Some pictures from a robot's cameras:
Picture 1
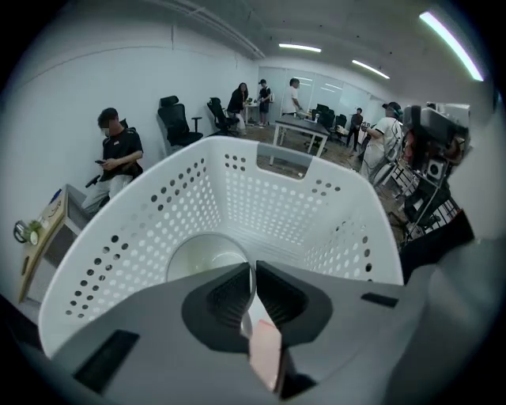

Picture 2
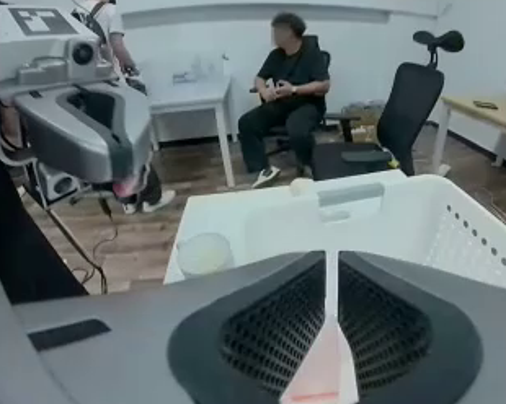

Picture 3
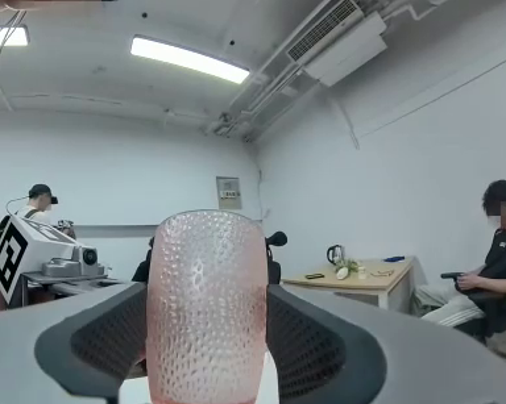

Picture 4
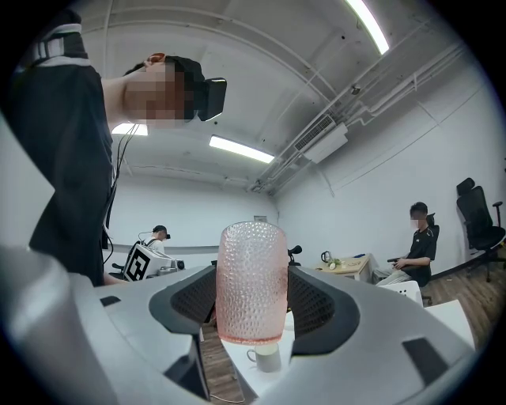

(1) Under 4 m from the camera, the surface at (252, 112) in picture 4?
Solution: yes
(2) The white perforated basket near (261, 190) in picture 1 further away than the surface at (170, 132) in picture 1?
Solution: no
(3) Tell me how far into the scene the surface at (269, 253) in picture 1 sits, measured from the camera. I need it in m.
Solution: 0.265 m
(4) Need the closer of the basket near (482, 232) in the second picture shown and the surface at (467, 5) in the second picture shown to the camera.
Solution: the basket near (482, 232) in the second picture shown
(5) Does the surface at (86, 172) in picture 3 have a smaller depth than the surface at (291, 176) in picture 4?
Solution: yes
